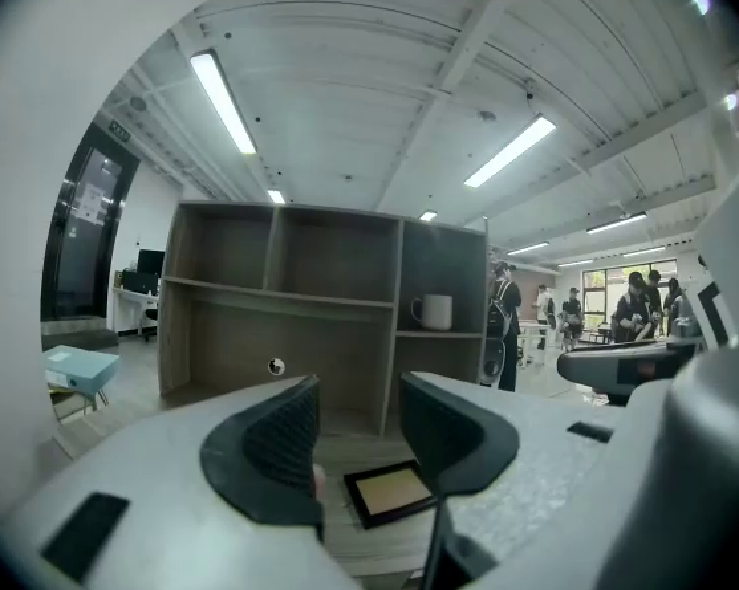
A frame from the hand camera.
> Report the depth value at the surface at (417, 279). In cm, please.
61.2 centimeters
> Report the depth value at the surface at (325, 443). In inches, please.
16.1 inches
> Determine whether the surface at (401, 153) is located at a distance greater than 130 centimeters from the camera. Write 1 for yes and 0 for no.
1
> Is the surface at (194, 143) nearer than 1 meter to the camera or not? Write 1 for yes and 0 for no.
0
